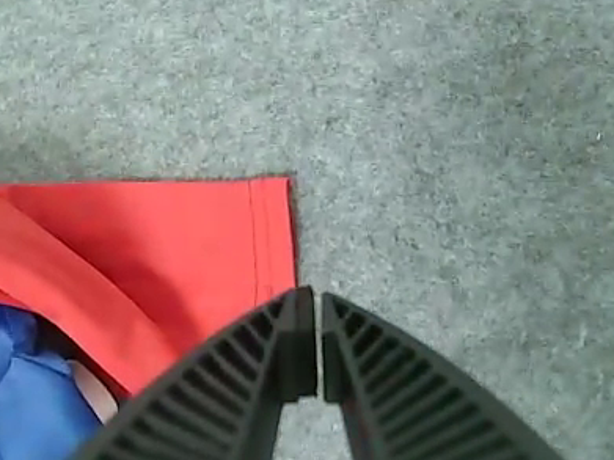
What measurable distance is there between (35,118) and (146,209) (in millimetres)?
83

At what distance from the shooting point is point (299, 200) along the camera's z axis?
0.334m

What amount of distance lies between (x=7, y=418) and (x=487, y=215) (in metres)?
0.211

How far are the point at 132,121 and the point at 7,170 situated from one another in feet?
0.226

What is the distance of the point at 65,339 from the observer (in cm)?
31.0

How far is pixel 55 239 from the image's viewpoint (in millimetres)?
319

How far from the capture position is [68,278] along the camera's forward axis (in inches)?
11.42

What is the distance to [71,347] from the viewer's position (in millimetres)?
313

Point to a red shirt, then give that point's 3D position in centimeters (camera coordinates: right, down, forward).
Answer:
[109, 233], at (-9.3, 0.1, 34.1)

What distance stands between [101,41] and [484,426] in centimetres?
32.8

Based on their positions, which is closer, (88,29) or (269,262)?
(269,262)

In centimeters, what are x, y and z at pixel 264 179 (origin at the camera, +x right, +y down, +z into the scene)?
(-2.0, -2.3, 32.9)

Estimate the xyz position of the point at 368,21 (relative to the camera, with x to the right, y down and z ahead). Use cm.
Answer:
(3.0, -10.2, 33.9)

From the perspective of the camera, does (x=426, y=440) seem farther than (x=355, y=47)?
No

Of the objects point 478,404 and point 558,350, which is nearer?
point 478,404

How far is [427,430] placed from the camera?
0.095 metres

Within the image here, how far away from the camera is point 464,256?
0.313m

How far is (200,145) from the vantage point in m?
0.348
